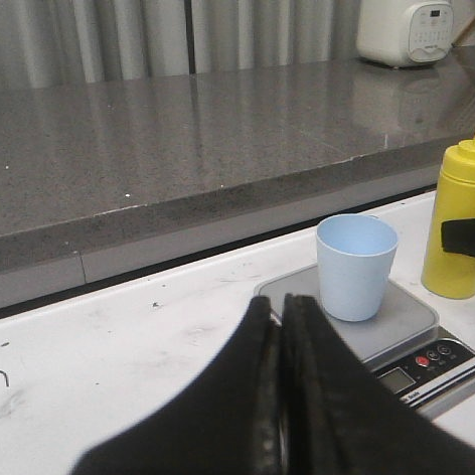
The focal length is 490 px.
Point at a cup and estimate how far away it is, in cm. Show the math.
Location: (355, 244)
Edge pixels: (357, 214), (357, 320)
Span in the image = 320 - 214 = 106 px
Actual span ≈ 10.1 cm
Depth = focal length · actual span / span in the image = 490 · 10.1 / 106 = 46.7 cm
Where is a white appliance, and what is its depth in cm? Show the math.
Location: (402, 32)
Edge pixels: (357, 33), (451, 33)
Span in the image = 451 - 357 = 94 px
Actual span ≈ 23.3 cm
Depth = focal length · actual span / span in the image = 490 · 23.3 / 94 = 121.5 cm
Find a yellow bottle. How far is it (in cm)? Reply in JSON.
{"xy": [473, 166], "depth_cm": 49.4}
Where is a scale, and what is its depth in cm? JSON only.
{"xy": [420, 361], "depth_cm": 45.0}
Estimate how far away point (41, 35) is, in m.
1.01
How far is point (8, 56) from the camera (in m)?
1.01
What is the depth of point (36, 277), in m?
0.54
